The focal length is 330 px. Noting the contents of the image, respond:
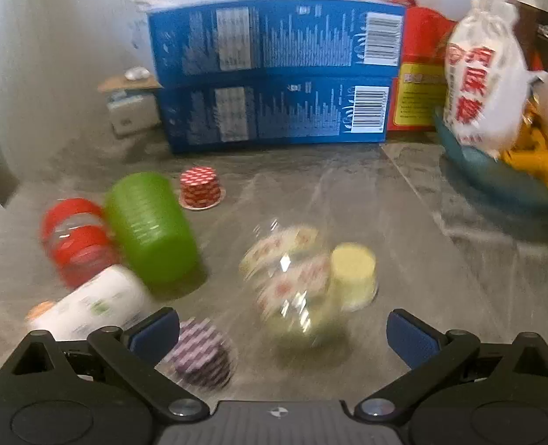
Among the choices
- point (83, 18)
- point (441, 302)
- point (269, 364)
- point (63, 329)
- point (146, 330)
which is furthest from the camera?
point (83, 18)

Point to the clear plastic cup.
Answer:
(288, 274)

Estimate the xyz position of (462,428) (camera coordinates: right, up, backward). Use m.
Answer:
(0.033, -0.036, -0.042)

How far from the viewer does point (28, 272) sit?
0.282 metres

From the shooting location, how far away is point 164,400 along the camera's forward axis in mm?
56

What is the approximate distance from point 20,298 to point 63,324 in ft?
0.523

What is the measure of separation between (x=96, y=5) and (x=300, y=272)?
2.129 ft

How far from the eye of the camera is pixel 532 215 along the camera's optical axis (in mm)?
310

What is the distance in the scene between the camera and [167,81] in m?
0.365

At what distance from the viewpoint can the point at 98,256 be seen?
0.794 feet

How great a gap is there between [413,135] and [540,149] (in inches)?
8.15

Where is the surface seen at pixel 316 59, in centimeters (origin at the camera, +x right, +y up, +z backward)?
(5.1, 20.1, -36.5)

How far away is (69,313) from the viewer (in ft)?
0.567

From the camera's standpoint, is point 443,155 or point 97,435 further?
point 443,155

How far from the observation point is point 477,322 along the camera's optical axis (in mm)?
219

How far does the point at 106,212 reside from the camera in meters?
0.267

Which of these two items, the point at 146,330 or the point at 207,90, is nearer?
the point at 146,330

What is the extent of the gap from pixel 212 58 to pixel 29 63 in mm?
514
